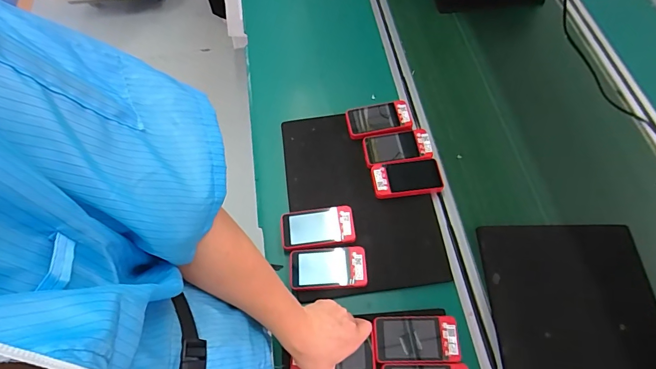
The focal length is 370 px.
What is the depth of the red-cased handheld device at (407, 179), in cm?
66.4
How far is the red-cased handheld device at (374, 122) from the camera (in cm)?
72.4
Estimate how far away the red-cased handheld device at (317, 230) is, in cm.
63.1
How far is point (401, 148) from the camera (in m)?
0.680
